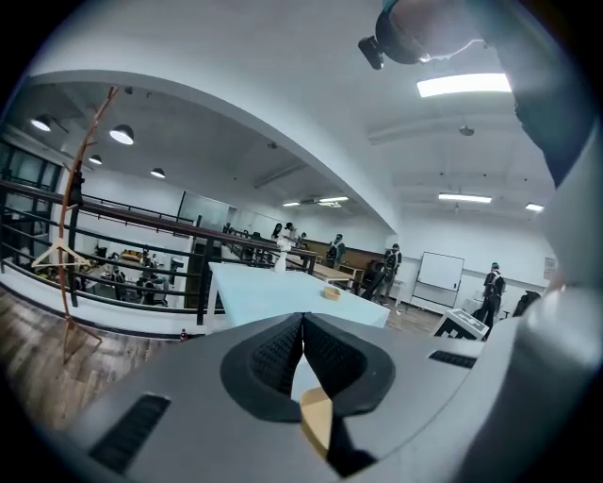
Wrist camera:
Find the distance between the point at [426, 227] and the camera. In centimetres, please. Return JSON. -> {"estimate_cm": 354.7}
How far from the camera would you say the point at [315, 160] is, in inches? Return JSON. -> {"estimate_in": 66.8}
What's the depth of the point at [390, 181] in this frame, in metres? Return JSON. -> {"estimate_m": 3.291}
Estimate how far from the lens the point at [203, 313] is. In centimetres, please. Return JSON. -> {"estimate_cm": 110.2}
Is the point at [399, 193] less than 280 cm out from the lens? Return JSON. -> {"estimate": false}
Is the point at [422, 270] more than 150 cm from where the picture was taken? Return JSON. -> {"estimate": true}
